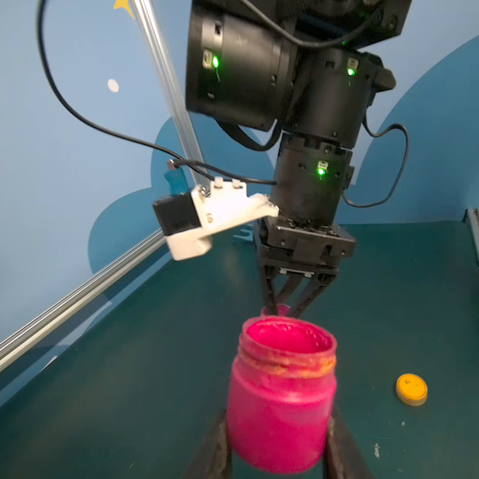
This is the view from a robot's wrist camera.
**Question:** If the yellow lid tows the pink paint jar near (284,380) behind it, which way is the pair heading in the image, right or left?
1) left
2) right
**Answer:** 2)

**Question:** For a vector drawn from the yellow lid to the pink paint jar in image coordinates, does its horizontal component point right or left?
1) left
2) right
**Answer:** 1)

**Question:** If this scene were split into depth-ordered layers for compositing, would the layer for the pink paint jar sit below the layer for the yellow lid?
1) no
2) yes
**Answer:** 1)

